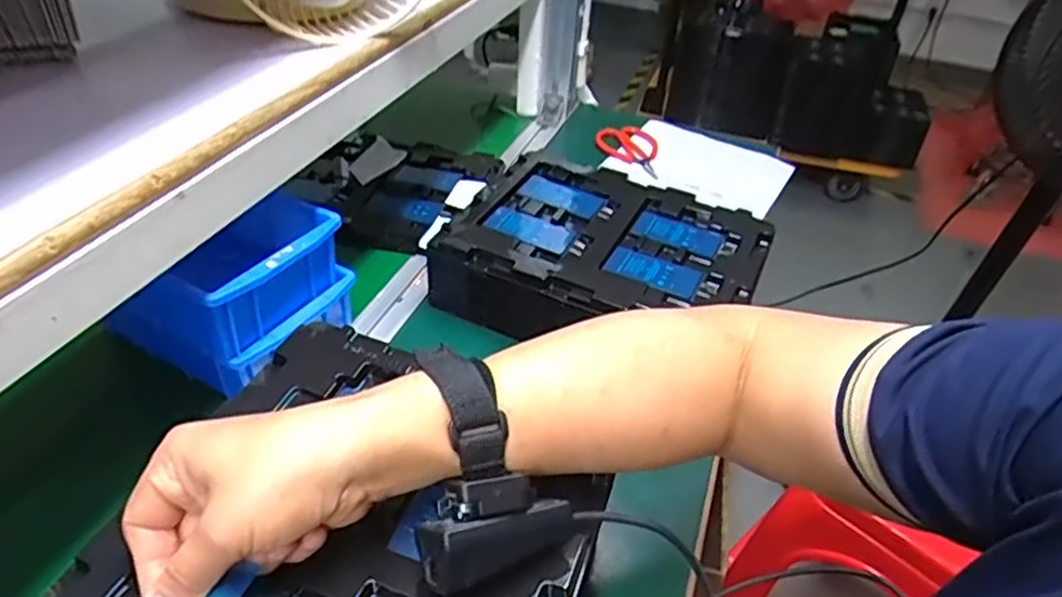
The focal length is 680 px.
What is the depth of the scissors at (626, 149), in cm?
93.7
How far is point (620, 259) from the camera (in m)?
0.646
